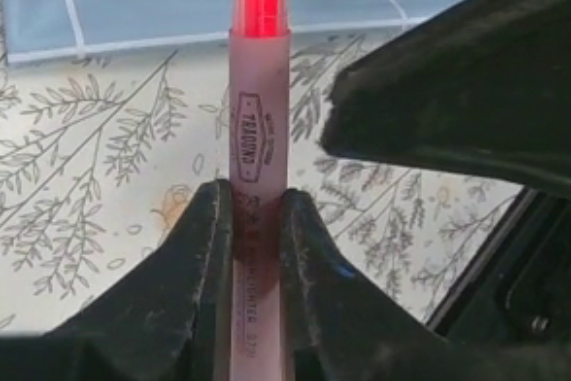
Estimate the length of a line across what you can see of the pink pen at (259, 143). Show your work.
Actual span ≈ 1.1 cm
Opposite edges: (230, 143), (288, 143)
Apparent span = 288 - 230 = 58 px
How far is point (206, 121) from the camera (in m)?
0.332
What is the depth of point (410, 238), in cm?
40.8
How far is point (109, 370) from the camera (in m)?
0.041
